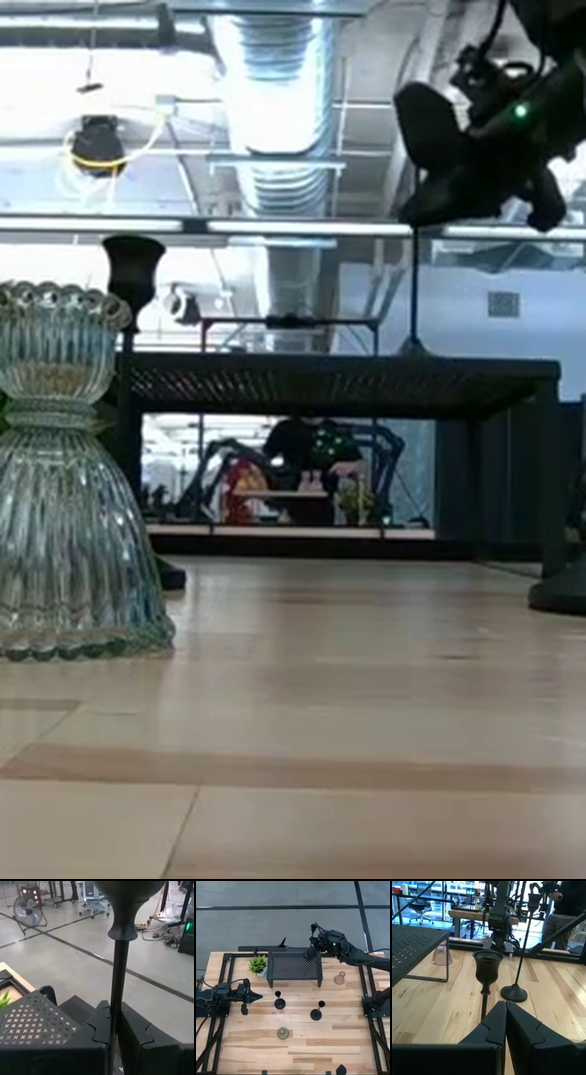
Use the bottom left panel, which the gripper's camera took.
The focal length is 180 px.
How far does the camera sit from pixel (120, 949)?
Looks like 8.0 cm.
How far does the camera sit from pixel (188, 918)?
Looks like 228.1 cm.
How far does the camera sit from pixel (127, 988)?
Looks like 188.3 cm.
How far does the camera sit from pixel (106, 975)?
Looks like 208.9 cm.
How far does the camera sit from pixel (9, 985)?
Looks like 58.7 cm.
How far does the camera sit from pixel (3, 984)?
Looks like 57.8 cm.
